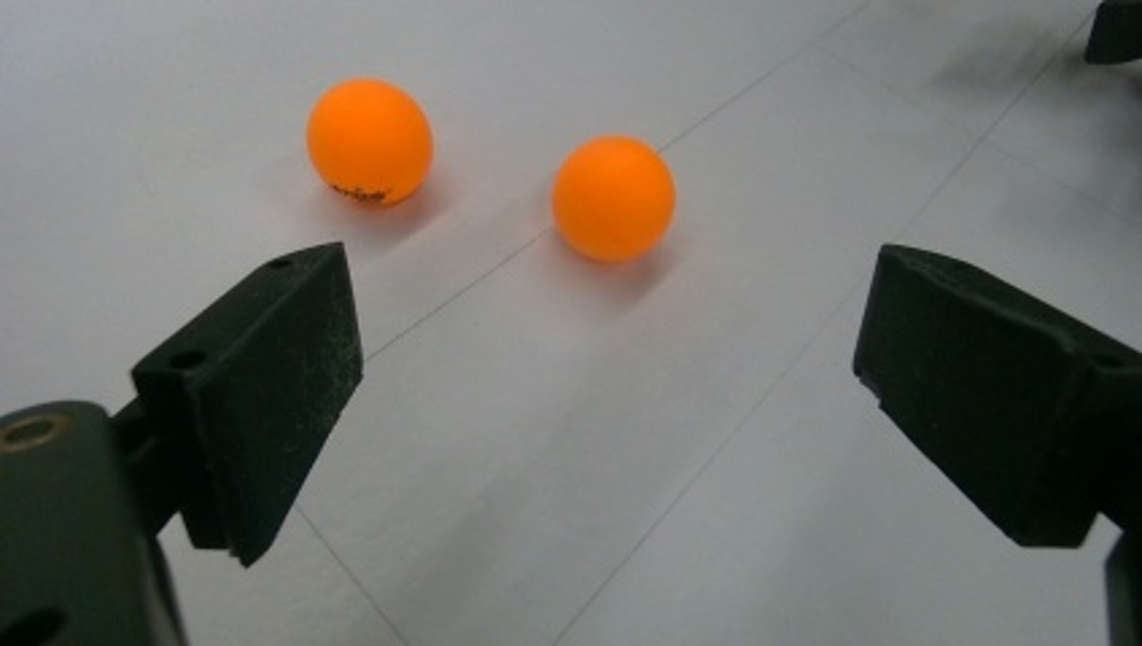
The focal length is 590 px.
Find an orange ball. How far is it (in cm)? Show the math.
Location: (367, 133)
Endpoints: (308, 141), (432, 141)
Size in pixels = 432 - 308 = 124 px
Real size: about 3.8 cm
Depth = focal length * real size / size in pixels = 590 * 3.8 / 124 = 18.1 cm
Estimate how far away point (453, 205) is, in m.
0.21
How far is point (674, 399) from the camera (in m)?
0.18
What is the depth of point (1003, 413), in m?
0.07
